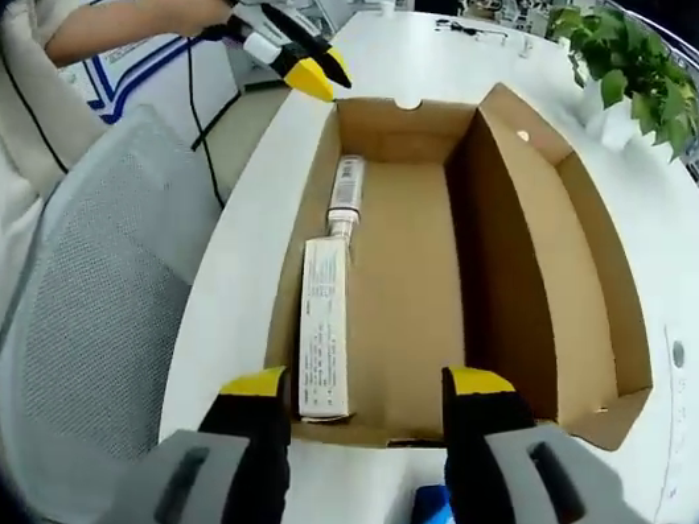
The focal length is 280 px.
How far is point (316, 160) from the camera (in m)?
0.216
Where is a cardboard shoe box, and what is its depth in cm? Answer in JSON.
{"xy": [489, 265], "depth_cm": 21.6}
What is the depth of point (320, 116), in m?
0.400
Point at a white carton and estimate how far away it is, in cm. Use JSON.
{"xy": [321, 372], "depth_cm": 14.3}
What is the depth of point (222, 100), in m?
1.855
